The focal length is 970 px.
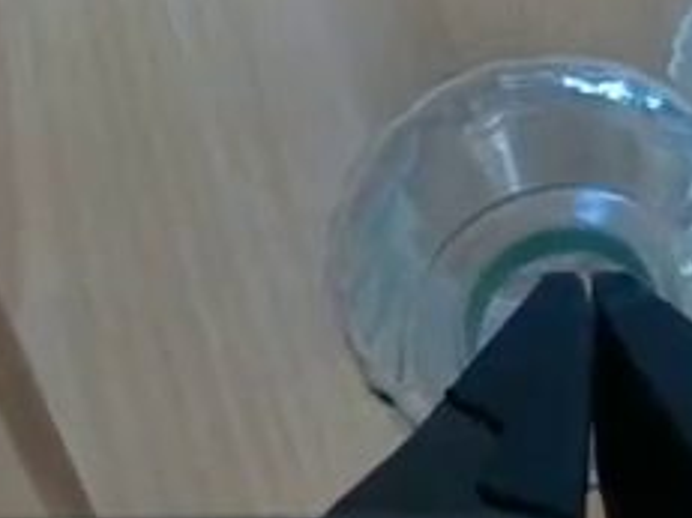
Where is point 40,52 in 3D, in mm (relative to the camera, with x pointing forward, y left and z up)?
(203, 60, 42)

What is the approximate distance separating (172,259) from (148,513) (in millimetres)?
59

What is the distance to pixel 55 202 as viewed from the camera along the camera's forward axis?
0.212m

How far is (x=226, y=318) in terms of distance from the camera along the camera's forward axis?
21.4 cm

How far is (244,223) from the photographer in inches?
8.18

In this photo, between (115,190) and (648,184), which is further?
(115,190)

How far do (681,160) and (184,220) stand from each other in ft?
0.380

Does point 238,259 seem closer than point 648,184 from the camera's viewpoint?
No

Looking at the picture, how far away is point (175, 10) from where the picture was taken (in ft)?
0.646

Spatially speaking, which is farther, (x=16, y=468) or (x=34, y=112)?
(x=16, y=468)

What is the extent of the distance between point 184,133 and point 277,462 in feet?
0.243

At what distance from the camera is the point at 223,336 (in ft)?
0.707

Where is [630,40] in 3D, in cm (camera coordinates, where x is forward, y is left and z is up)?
(18.7, -5.7, 4.3)

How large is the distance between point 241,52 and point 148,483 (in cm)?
9.7

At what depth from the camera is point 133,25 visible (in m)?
0.199

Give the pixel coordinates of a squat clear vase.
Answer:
[555,244]

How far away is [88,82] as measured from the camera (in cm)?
20.3

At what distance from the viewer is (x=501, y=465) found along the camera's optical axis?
0.065m
